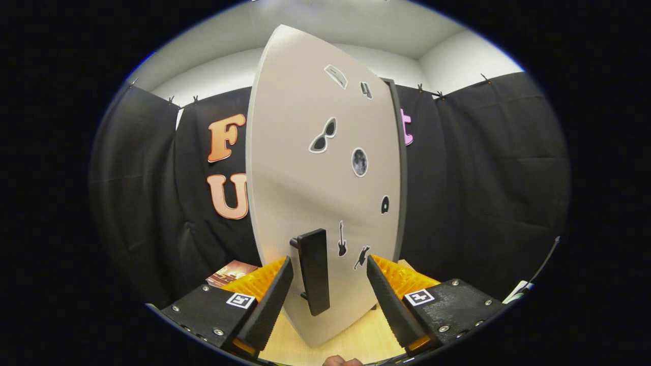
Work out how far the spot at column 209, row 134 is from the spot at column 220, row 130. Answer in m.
Around 0.097m.
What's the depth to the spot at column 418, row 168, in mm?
Somewhere near 878mm.
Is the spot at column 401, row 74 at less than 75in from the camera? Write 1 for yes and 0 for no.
1
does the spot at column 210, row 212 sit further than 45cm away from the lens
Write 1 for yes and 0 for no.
1
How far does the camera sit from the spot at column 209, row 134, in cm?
It's roughly 78.5cm from the lens.
